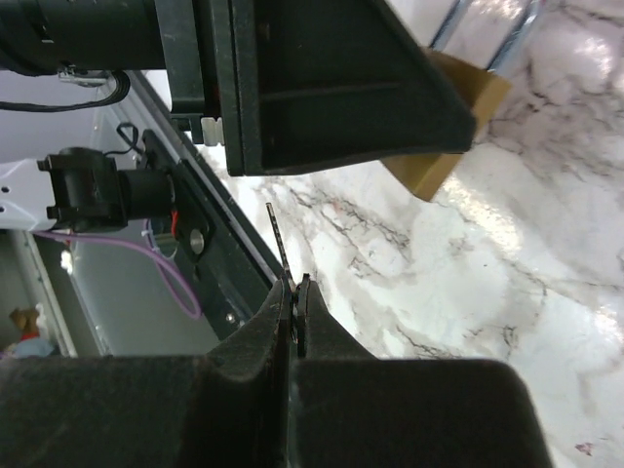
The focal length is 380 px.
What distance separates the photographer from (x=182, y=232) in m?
0.48

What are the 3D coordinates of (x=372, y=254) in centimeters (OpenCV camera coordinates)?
(4.5, 1.4, 29.3)

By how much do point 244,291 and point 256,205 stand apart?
100mm

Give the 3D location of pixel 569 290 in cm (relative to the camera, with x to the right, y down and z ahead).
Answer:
(13.8, 2.9, 20.5)

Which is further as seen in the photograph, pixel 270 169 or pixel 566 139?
pixel 566 139

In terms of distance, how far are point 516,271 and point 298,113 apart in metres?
0.17

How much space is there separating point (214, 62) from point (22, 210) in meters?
0.35

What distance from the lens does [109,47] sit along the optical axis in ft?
0.39

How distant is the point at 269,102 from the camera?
0.11 meters

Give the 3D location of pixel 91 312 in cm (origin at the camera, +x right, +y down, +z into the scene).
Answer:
(-49.6, 17.0, 84.3)

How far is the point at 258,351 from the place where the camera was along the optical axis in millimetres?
80

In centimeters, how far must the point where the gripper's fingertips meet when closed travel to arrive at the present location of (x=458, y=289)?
14.3

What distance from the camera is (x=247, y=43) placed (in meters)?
0.09

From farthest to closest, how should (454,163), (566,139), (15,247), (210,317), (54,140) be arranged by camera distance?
(15,247) > (54,140) > (210,317) > (566,139) > (454,163)

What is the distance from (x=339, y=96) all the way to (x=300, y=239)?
0.24m

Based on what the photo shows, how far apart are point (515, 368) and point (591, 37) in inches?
7.23

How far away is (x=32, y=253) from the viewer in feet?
7.16

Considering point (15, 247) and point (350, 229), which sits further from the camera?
point (15, 247)

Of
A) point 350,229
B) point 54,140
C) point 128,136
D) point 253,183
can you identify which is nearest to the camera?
point 350,229

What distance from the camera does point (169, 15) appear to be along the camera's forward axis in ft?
0.34

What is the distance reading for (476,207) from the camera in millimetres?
235

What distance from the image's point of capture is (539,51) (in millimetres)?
200

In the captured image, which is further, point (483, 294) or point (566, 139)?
point (483, 294)

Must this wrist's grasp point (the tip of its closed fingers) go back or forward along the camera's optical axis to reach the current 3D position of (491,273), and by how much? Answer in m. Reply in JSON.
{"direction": "forward", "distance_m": 0.084}

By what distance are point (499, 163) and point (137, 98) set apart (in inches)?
19.92

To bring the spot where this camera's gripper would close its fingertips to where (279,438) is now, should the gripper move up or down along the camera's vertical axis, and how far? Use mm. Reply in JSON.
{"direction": "down", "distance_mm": 17}

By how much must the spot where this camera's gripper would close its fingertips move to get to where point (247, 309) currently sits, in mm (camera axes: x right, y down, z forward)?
(-68, 61, 273)
